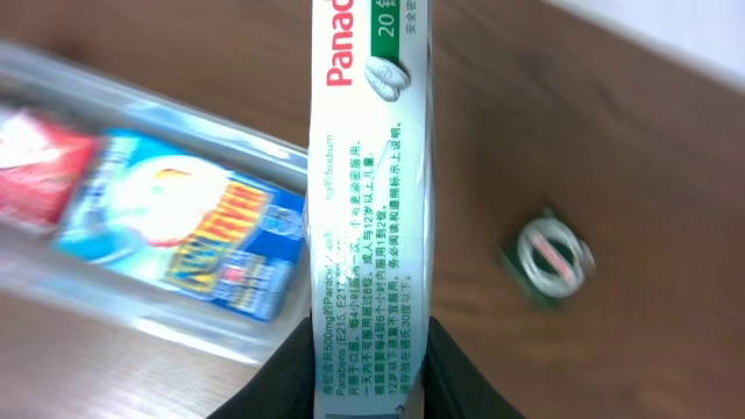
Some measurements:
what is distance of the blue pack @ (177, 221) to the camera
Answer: around 291 millimetres
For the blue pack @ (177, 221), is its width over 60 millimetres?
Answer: yes
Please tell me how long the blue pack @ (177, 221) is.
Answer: around 174 millimetres
